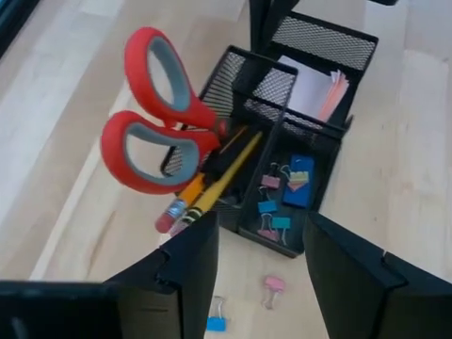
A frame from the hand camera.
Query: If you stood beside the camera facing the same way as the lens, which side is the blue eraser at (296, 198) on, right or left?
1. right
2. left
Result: 1
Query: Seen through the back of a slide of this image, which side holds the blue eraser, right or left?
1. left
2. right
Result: 1
